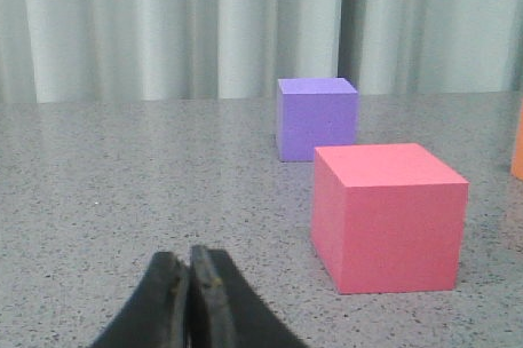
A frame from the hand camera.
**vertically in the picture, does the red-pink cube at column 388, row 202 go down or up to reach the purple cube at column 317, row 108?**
up

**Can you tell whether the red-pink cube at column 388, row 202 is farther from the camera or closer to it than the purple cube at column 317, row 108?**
closer

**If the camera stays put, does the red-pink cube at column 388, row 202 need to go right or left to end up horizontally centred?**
left

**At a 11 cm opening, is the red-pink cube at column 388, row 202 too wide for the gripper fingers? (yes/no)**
no

